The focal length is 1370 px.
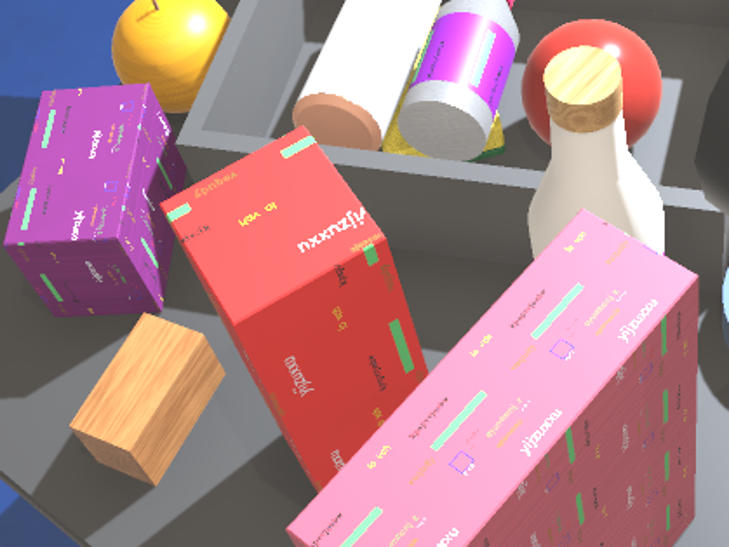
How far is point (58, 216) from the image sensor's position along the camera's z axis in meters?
0.74

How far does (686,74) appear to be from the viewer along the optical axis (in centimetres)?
81.0

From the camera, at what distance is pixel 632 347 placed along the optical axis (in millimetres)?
472

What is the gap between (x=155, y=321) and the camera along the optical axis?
73.6 cm

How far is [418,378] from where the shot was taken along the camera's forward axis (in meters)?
0.62

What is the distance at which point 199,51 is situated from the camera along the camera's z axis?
32.35 inches

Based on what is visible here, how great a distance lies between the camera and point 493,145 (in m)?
0.79

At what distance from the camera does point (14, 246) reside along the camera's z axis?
0.74 meters
